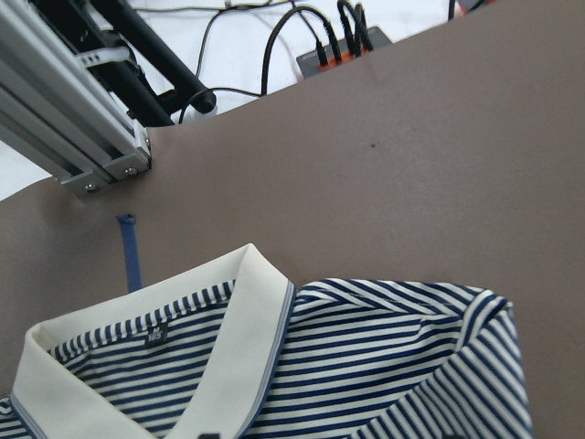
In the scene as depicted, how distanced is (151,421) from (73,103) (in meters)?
0.197

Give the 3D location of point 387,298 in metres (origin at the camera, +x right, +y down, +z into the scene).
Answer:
(0.055, 0.047, 0.249)

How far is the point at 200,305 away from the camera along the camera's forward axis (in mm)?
268

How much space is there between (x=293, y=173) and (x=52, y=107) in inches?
6.13

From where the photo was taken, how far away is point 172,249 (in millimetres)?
301

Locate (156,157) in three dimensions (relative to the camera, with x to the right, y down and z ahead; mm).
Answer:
(-107, -47, 330)

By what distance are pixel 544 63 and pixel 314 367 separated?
0.255 meters

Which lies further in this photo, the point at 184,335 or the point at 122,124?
the point at 122,124

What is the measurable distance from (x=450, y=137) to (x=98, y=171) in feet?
0.826

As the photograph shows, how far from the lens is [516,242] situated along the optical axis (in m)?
0.249

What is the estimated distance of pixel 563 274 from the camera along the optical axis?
0.777 feet

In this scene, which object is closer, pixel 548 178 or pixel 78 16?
pixel 548 178

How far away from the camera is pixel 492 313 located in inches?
8.36

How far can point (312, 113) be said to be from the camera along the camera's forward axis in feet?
1.042

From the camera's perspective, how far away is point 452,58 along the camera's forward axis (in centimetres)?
30.9

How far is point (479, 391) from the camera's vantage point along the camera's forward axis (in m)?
0.203

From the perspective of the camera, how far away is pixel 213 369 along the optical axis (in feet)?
0.823

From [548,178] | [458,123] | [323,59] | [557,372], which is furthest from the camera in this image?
[323,59]

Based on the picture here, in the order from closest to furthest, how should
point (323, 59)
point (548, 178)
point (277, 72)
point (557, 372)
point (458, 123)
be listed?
point (557, 372), point (548, 178), point (458, 123), point (323, 59), point (277, 72)

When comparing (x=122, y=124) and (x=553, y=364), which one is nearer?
(x=553, y=364)

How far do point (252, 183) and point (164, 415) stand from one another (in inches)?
6.33

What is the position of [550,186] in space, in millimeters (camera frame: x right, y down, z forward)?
(157, -19, 257)

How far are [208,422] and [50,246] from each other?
0.187 m
